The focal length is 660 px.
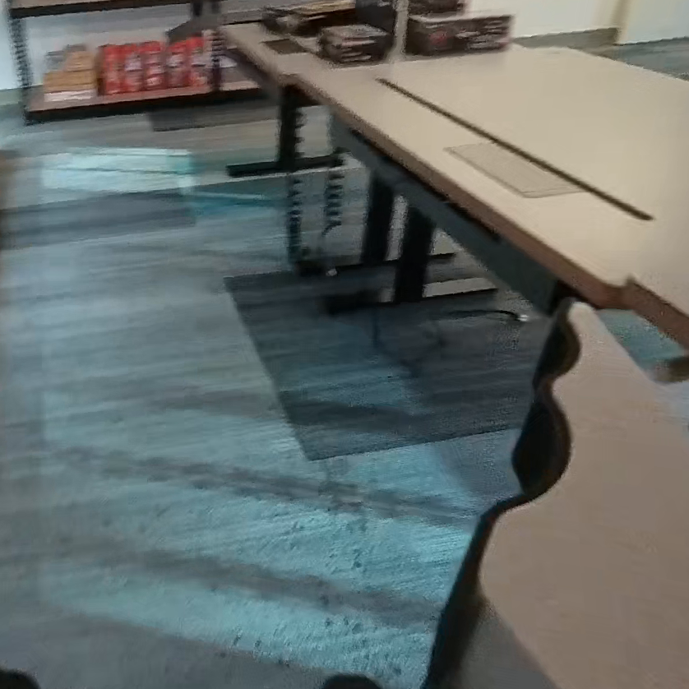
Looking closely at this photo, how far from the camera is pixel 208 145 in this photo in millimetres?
3502

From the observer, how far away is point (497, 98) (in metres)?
1.574

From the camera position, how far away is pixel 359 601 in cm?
130.5

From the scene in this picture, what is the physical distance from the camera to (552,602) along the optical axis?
0.248 feet

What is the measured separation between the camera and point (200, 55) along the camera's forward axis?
4111 millimetres

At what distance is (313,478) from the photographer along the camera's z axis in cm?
154.8

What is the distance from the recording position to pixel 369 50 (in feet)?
6.490

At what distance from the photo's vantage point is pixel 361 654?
1217 mm
